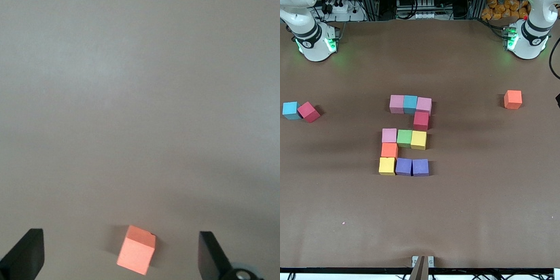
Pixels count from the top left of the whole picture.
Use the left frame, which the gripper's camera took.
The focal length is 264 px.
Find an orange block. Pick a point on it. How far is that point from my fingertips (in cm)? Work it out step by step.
Where the fingertips would meet: at (121, 245), depth: about 16.4 cm
Orange block: at (136, 250), depth: about 52.0 cm
Forward = object depth - fingertip depth = 52.0 - 16.4 = 35.6 cm
Right of the fingertips: about 0.7 cm
Down from the fingertips: about 14.5 cm
Straight-line distance = sqrt(forward^2 + right^2 + down^2) = sqrt(35.6^2 + 0.7^2 + 14.5^2) = 38.4 cm
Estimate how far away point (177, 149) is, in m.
0.54
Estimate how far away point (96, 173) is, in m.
0.56
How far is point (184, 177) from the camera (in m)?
0.55
